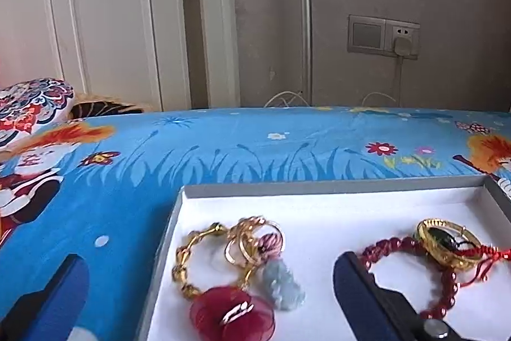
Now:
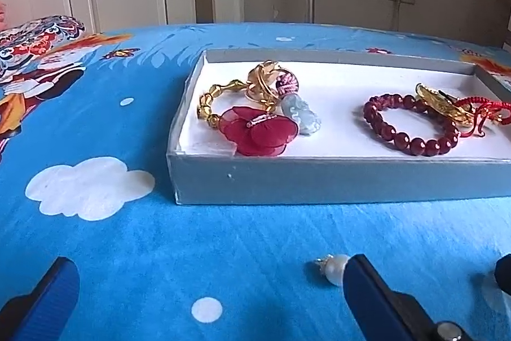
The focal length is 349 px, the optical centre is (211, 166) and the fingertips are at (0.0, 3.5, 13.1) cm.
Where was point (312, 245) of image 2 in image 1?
out of view
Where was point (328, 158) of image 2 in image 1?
out of view
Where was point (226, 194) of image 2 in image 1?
out of view
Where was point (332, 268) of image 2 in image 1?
out of view
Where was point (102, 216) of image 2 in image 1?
out of view
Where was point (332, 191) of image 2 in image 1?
out of view
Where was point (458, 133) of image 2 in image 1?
[457, 285]
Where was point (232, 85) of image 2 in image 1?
[212, 230]
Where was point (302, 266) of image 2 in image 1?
out of view
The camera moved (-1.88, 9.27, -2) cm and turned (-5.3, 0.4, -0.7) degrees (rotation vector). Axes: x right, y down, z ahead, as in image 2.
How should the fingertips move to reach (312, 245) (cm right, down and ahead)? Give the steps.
Match in image 1: out of view, so can't triangulate
Depth by eye ≈ 15.9 cm
Right of the camera ≈ 4.8 cm
Down from the camera ≈ 3.7 cm
From the fingertips = (right, down, depth) - fingertips = (4.8, 3.7, 15.9) - (0.0, 3.5, 13.1) = (4.8, 0.2, 2.8) cm
Between the fingers? no
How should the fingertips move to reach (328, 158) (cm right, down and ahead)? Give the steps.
Match in image 1: out of view, so can't triangulate
Depth by eye ≈ 16.2 cm
Right of the camera ≈ 5.7 cm
Down from the camera ≈ -0.4 cm
From the fingertips = (right, down, depth) - fingertips = (5.7, -0.4, 16.2) - (0.0, 3.5, 13.1) = (5.7, -3.9, 3.1) cm
Between the fingers? no
